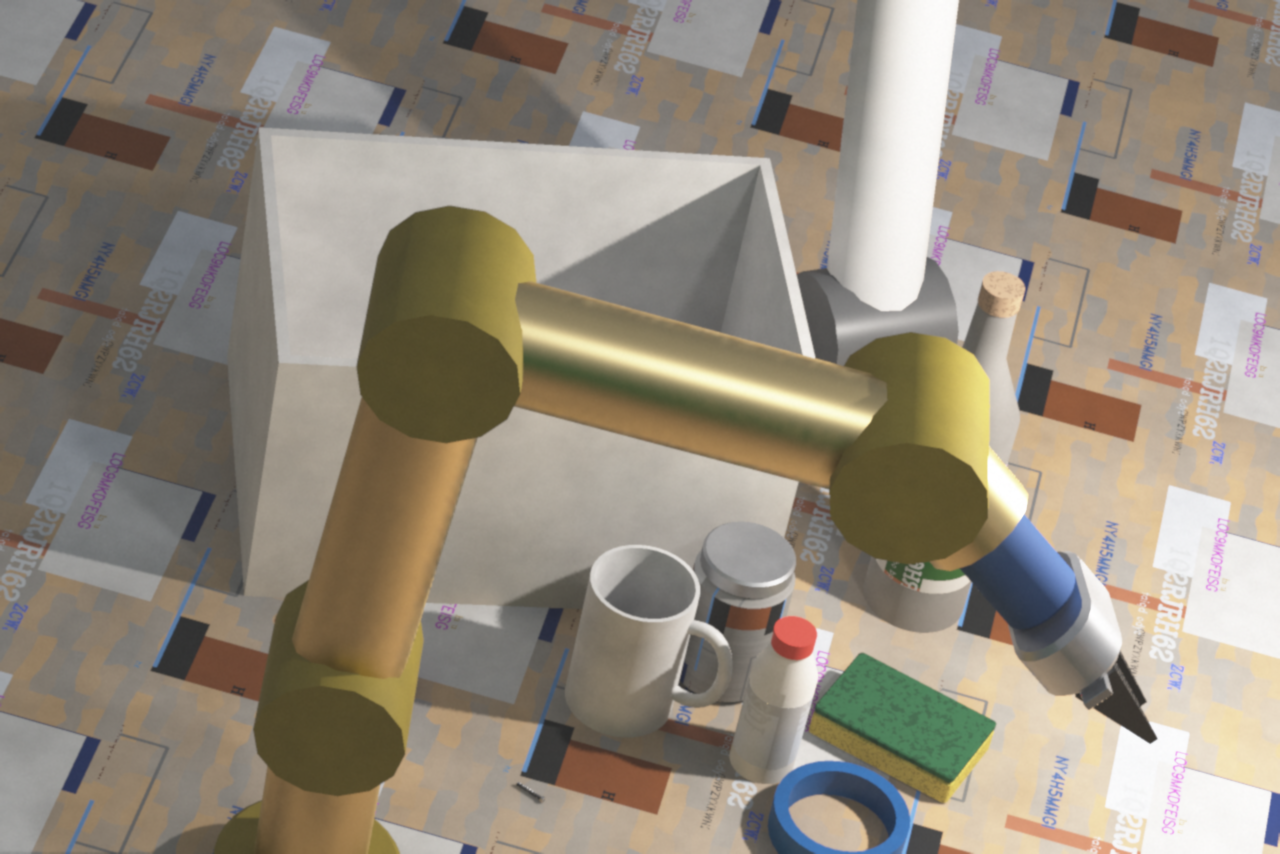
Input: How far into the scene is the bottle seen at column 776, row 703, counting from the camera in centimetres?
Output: 293 cm
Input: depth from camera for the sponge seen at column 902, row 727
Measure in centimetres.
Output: 301 cm
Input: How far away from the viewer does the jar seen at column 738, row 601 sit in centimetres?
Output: 297 cm
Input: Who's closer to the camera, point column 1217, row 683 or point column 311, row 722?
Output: point column 311, row 722
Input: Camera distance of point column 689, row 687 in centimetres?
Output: 303 cm
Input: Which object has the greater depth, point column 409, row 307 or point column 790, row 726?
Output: point column 790, row 726
